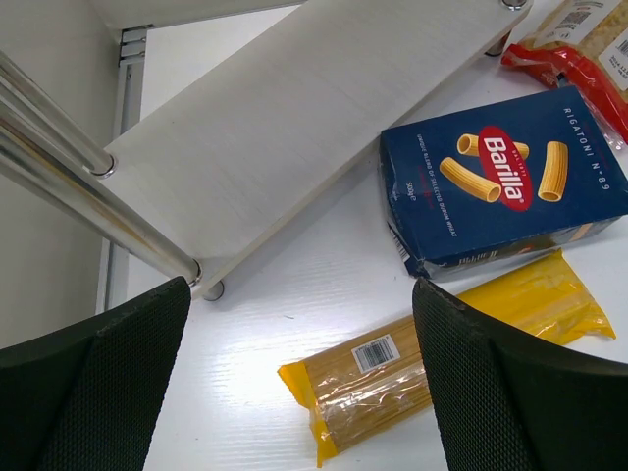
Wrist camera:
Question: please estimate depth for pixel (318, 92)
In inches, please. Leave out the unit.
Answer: 15.9

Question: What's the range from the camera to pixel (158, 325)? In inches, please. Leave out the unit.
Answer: 4.7

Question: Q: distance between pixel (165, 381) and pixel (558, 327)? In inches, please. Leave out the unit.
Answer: 13.5

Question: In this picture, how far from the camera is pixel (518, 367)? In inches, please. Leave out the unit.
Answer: 2.8

